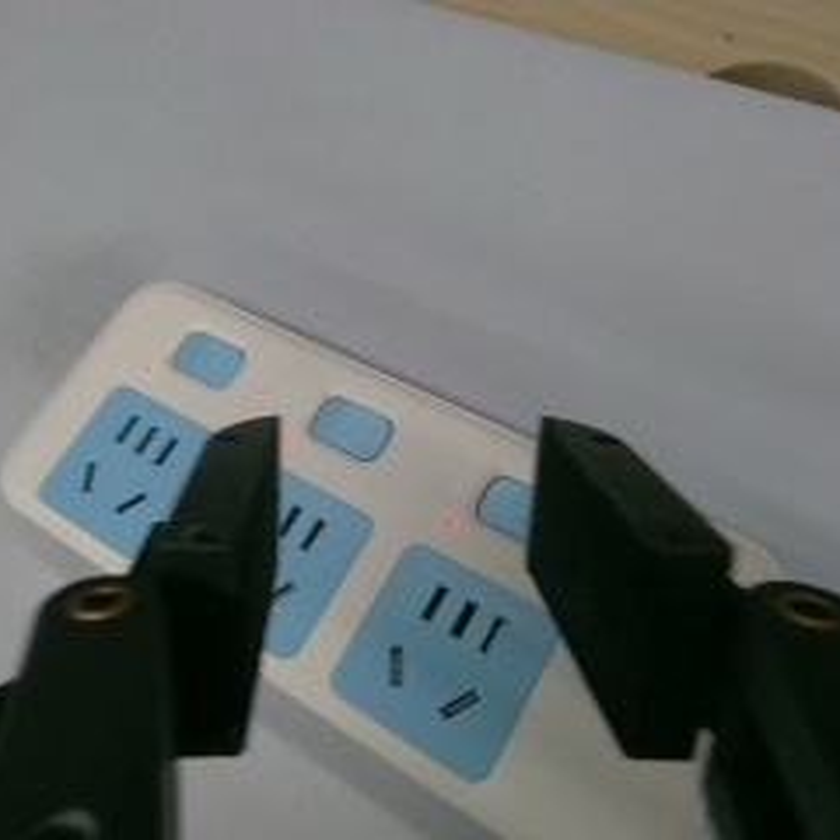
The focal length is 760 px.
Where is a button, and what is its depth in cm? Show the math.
Pixel: (351, 428)
Endpoints: (319, 412), (382, 444)
Apparent size = √((382 - 319)² + (444 - 412)²) = 71 px
Physical size ≈ 1.6 cm
Distance = focal length · physical size / apparent size = 760 · 1.6 / 71 = 17.1 cm
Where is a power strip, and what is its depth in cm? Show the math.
Pixel: (411, 638)
Endpoints: (312, 706), (490, 425)
Apparent size = √((490 - 312)² + (706 - 425)²) = 333 px
Physical size ≈ 6.8 cm
Distance = focal length · physical size / apparent size = 760 · 6.8 / 333 = 15.5 cm
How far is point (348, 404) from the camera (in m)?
0.173
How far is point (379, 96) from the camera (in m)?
0.251
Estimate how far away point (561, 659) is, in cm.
14.0
